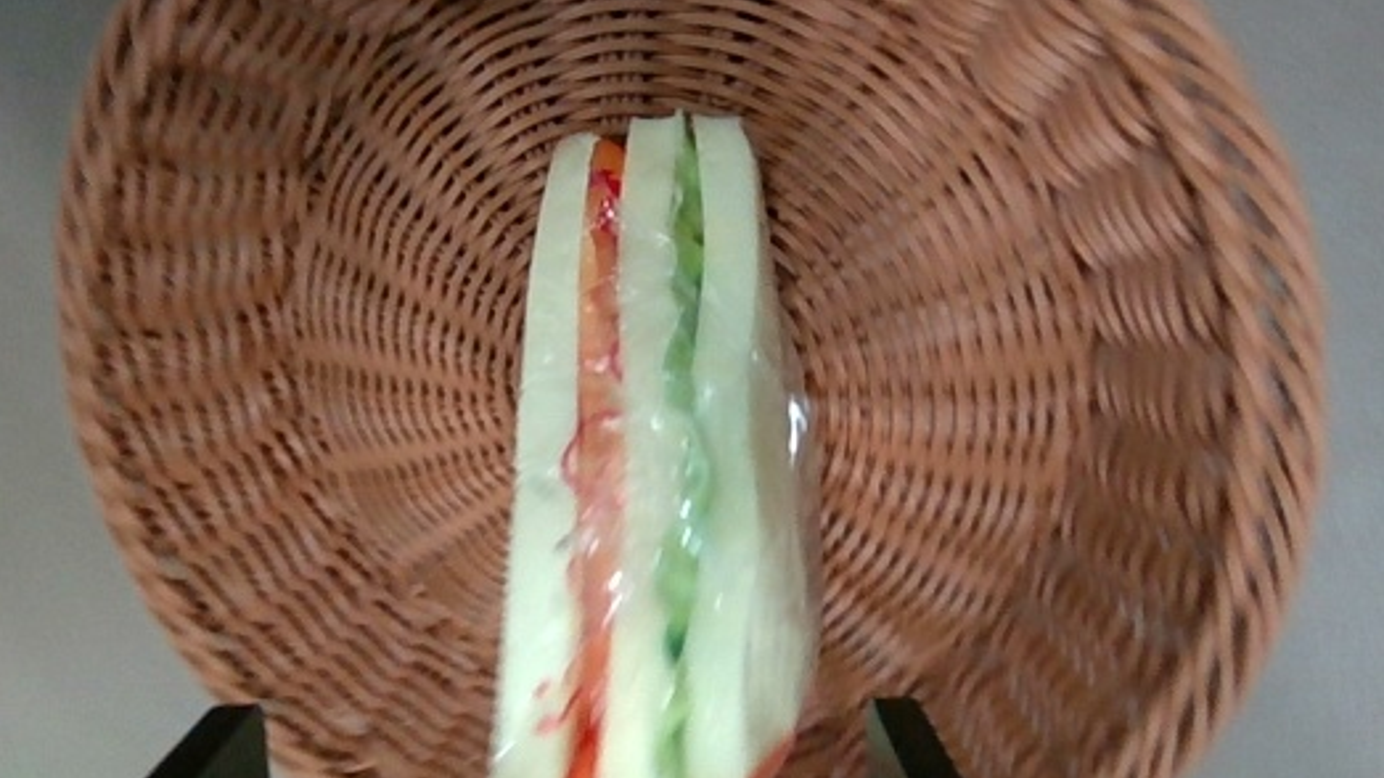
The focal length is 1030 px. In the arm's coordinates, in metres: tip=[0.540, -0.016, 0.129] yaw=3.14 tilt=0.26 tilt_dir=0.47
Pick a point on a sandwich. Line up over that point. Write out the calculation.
Sandwich: pixel (647, 522)
Going straight down, the gripper lands at: (649, 658)
Error right in the picture: about -0.004 m
Error up in the picture: about 0.019 m
Picture right, in the arm's axes = (cos(yaw), sin(yaw)) = (cos(3.14), sin(3.14)) = (-1.000, 0.002)
Picture up, in the arm's axes = (-sin(yaw), cos(yaw)) = (-0.002, -1.000)
Move = error right * picture right + error up * picture up = -0.004 * (-1.000, 0.002) + 0.019 * (-0.002, -1.000) = (0.004, -0.019) m
Target = tip + move = (0.540, -0.016) + (0.004, -0.019) = (0.544, -0.035) m
Distance to move = sqrt(0.004^2 + (-0.019)^2) = 0.019 m
Lined up before moving (within 0.02 m)? 0.019 < 0.02, so yes
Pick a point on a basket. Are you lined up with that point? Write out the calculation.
Basket: pixel (1041, 255)
Going straight down, the gripper lands at: (649, 658)
Error right in the picture: about 0.068 m
Error up in the picture: about 0.055 m
Picture right, in the arm's axes = (cos(yaw), sin(yaw)) = (cos(3.14), sin(3.14)) = (-1.000, 0.002)
Picture up, in the arm's axes = (-sin(yaw), cos(yaw)) = (-0.002, -1.000)
Move = error right * picture right + error up * picture up = 0.068 * (-1.000, 0.002) + 0.055 * (-0.002, -1.000) = (-0.068, -0.055) m
Target = tip + move = (0.540, -0.016) + (-0.068, -0.055) = (0.472, -0.071) m
Distance to move = sqrt((-0.068)^2 + (-0.055)^2) = 0.087 m
Lined up (within 0.02 m)? 0.087 >= 0.02, so no
